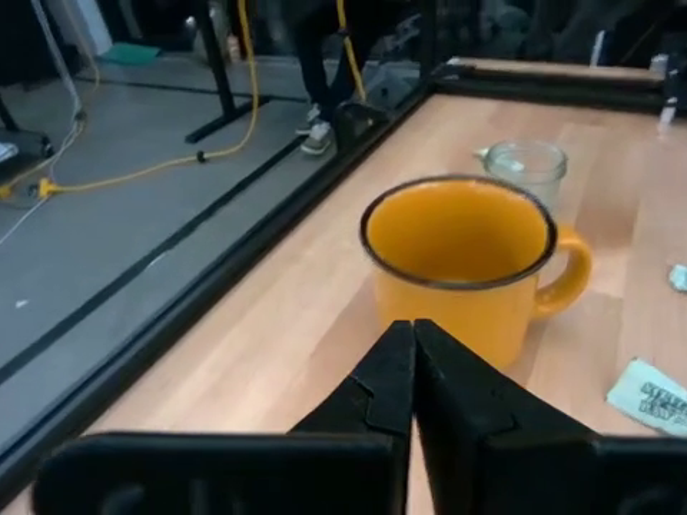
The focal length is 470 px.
| more distant: the orange mug at x=461, y=265 or the spot at x=279, y=92 | the spot at x=279, y=92 |
| nearest to cam (the spot at x=232, y=401|the spot at x=364, y=45) | the spot at x=232, y=401 |
| the spot at x=193, y=130 distance from viewpoint | 10 ft |
| depth reading for the spot at x=228, y=136 | 10 ft |
